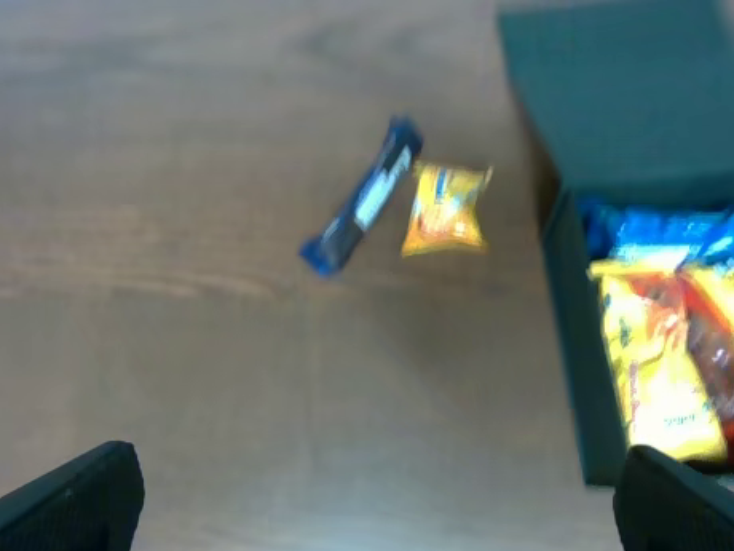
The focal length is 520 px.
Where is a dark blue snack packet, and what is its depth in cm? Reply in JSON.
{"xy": [326, 253], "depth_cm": 38.8}
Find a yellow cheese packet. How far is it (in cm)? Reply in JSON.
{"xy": [450, 186], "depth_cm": 39.0}
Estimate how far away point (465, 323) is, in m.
0.384
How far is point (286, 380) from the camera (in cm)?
38.3
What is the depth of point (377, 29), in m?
0.489
